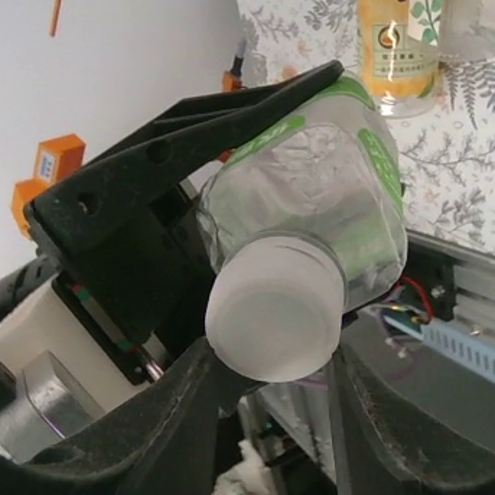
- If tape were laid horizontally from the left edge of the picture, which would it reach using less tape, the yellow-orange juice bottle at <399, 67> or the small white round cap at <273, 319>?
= the small white round cap
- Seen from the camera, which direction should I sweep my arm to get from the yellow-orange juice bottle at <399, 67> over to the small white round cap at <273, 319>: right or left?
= left
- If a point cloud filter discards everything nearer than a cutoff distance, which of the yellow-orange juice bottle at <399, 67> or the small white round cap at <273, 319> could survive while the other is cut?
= the yellow-orange juice bottle
